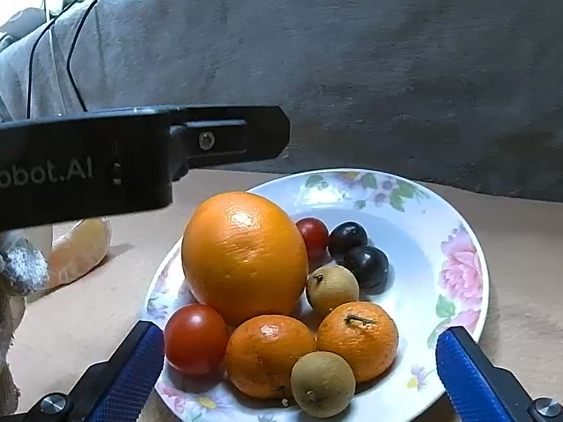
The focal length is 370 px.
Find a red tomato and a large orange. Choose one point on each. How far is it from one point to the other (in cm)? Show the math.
Red tomato: at (196, 332), depth ≈ 15.3 cm
Large orange: at (242, 250), depth ≈ 16.5 cm
Offset in the image plane ≈ 4.0 cm
Depth offset = 16.5 - 15.3 = 1.2 cm
Distance = √(offset in the image plane² + depth offset²) = √(4.0² + 1.2²) = 4.2 cm
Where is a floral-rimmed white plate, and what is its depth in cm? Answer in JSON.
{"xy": [438, 288], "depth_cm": 17.1}
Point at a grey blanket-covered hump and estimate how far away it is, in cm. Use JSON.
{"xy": [485, 53], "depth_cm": 18.1}
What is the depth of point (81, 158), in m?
0.062
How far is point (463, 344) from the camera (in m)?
0.096
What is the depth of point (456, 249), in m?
0.176
